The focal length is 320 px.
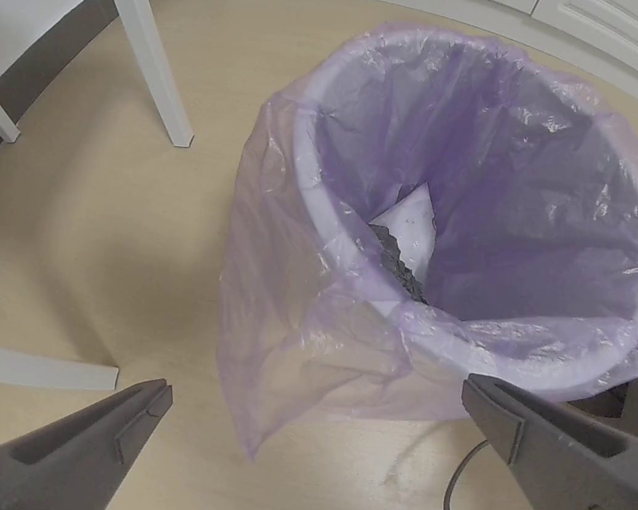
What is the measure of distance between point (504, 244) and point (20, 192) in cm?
63.7

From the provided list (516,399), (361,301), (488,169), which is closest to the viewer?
(516,399)

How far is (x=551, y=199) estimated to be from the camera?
0.657ft

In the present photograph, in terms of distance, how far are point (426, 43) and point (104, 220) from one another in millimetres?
418

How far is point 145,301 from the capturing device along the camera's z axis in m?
0.338

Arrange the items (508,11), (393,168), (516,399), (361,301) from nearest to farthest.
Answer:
(516,399)
(361,301)
(393,168)
(508,11)

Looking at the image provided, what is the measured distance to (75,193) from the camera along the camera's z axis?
38.2 centimetres

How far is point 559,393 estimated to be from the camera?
0.106 m

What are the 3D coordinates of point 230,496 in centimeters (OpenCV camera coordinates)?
(-8.5, 24.3, 27.0)

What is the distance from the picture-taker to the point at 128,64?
49.5cm

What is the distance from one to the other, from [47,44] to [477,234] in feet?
2.635

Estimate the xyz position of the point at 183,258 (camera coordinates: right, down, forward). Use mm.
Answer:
(-161, 6, 361)

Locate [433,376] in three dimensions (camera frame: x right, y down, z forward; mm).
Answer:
(42, 45, 111)

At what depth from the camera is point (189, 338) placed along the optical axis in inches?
12.91

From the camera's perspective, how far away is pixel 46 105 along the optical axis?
0.446 metres

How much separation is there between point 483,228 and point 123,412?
0.270m

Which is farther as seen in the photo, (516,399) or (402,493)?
(402,493)

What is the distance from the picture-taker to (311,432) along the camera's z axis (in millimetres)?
302

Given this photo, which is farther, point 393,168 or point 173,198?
point 173,198

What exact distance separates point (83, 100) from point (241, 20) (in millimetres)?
367

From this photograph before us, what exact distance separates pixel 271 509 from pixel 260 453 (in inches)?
2.36

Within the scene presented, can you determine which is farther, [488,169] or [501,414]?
[488,169]

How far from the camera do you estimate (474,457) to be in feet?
0.955
